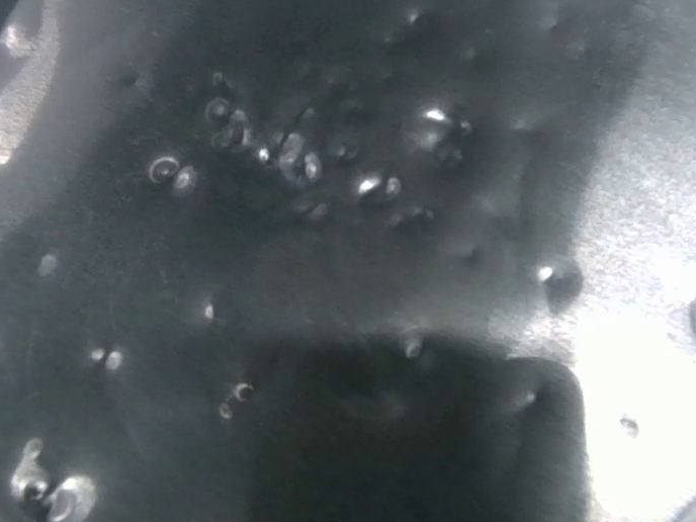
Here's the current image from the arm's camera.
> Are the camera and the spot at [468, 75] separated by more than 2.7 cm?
Yes.
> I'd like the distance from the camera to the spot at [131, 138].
The camera sees the spot at [131, 138] at a depth of 6.3 cm.
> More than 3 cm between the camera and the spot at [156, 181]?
Yes.
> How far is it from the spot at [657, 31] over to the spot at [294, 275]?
The real-world distance between the spot at [657, 31] and the spot at [294, 275] is approximately 4.2 cm.
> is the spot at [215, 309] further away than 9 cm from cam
No.
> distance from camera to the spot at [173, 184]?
The depth at the spot at [173, 184] is 6.2 cm.
